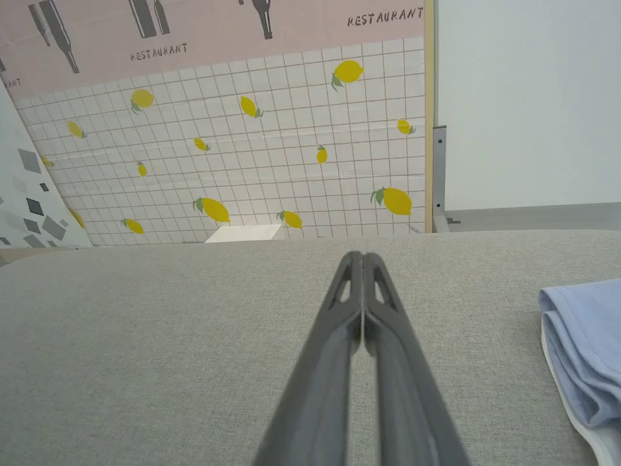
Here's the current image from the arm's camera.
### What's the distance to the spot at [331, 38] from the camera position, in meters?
0.759 meters

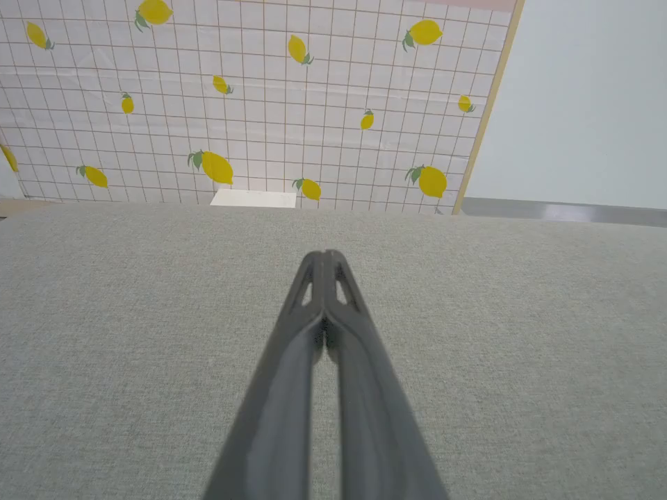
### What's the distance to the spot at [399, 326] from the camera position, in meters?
0.269 meters

